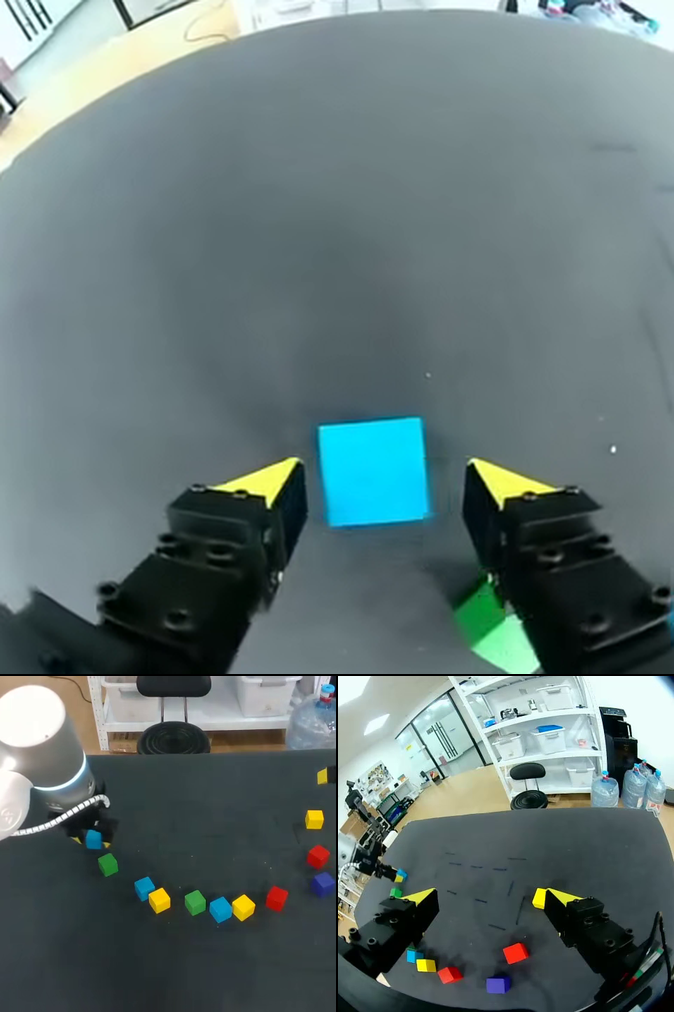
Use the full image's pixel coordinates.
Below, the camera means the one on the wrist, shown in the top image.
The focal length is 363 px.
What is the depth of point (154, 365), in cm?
13.2
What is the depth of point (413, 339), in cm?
13.6
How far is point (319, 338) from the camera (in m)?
0.14
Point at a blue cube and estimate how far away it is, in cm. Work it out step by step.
Location: (372, 468)
Edges: (321, 477), (427, 468)
Size in the image = √((427 - 321)² + (477 - 468)²) = 106 px
Physical size ≈ 2.9 cm
Distance = focal length · physical size / size in the image = 363 · 2.9 / 106 = 9.9 cm
